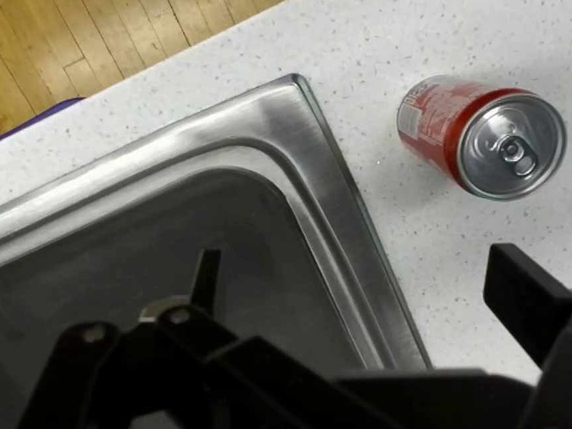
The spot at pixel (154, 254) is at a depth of 0.499 m.
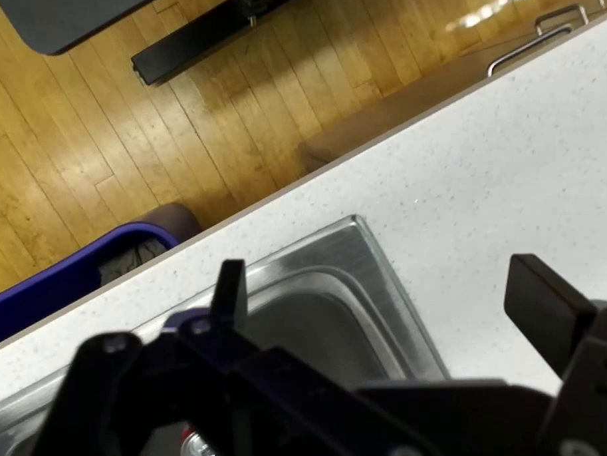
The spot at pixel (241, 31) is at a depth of 1.119 m.
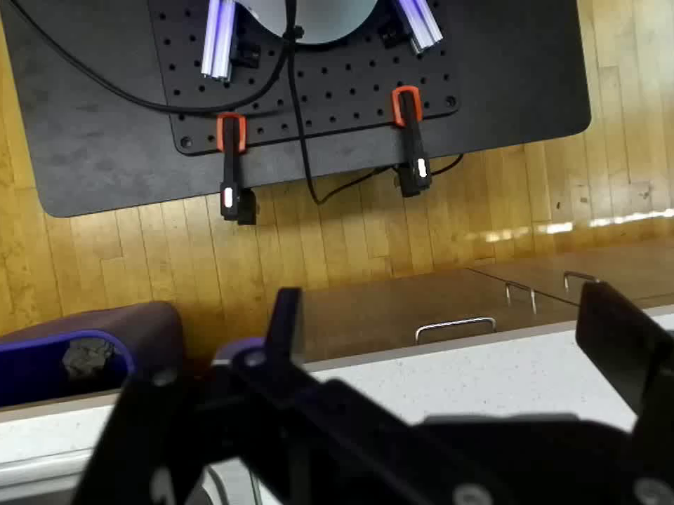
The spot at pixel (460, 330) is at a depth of 0.673 m.
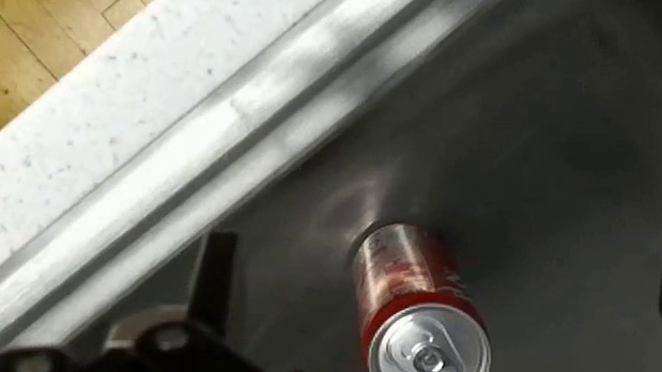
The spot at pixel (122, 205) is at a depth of 0.297 m.
